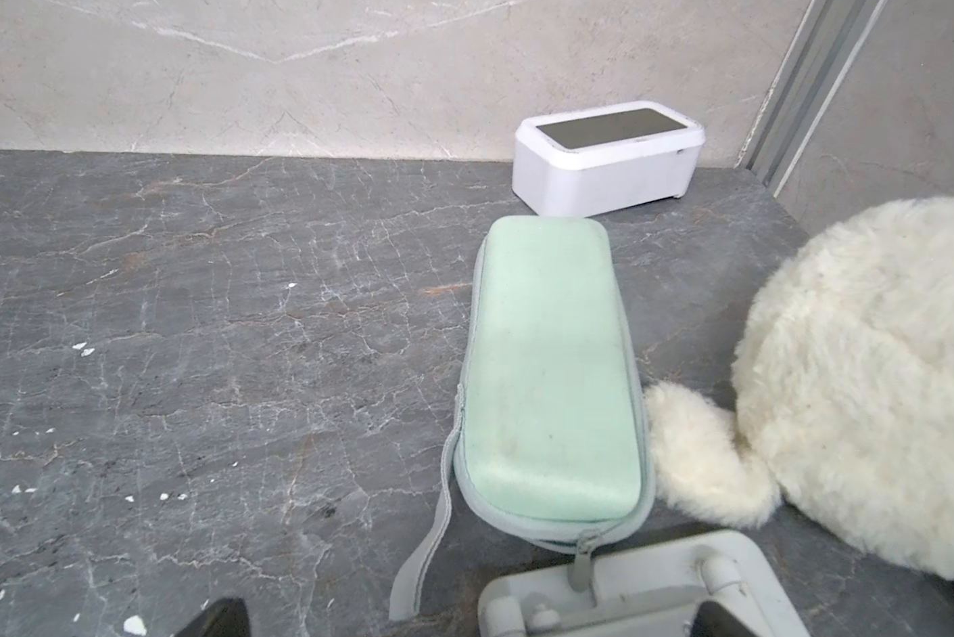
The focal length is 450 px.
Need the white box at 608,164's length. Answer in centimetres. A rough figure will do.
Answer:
About 14 centimetres.
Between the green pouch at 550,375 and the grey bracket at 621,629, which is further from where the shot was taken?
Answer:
The green pouch.
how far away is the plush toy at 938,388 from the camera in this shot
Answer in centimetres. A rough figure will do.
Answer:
About 14 centimetres.
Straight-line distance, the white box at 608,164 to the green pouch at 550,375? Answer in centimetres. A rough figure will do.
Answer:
About 18 centimetres.
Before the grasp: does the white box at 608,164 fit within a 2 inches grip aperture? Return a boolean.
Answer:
False
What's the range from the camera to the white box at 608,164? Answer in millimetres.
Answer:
About 306 millimetres.
